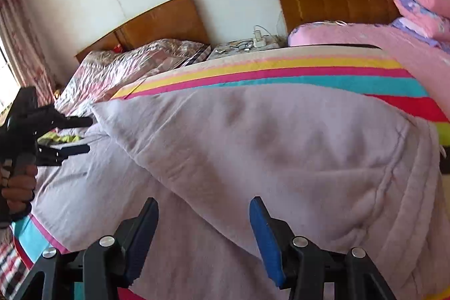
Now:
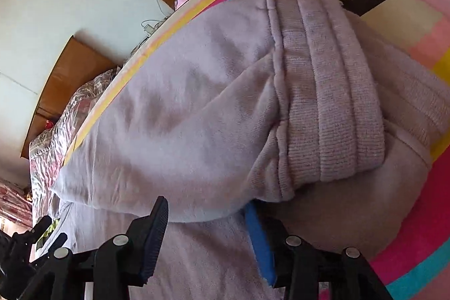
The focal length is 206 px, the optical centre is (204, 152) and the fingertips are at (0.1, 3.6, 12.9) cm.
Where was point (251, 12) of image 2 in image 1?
[390, 128]
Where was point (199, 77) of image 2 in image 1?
[322, 142]
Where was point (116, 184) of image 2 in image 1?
[181, 164]
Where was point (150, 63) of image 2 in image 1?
[284, 89]
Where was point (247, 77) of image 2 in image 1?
[363, 179]
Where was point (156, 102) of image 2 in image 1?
[272, 128]
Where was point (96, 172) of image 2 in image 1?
[160, 135]
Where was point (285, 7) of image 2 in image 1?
[410, 142]
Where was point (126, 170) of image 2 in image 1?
[199, 160]
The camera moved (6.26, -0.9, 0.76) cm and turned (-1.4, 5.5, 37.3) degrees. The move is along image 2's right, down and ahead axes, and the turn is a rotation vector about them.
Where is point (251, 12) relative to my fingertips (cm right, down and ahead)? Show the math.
Match in image 1: (390, 128)
Lens distortion: too large to triangulate
Estimated depth ≈ 13.9 cm
Right of the camera ≈ 3.9 cm
Down from the camera ≈ -11.6 cm
From the fingertips = (right, down, depth) − fingertips = (3.9, -11.6, 13.9) − (0.1, 3.6, 12.9) = (3.8, -15.2, 1.0) cm
Would the fingertips close on that exact spot? no
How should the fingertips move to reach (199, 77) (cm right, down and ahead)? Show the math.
Match in image 1: (322, 142)
Lens distortion: too large to triangulate
Estimated depth ≈ 16.7 cm
Right of the camera ≈ -0.5 cm
Down from the camera ≈ -6.3 cm
From the fingertips = (right, down, depth) − fingertips = (-0.5, -6.3, 16.7) − (0.1, 3.6, 12.9) = (-0.6, -9.9, 3.8) cm
Would the fingertips close on that exact spot? no
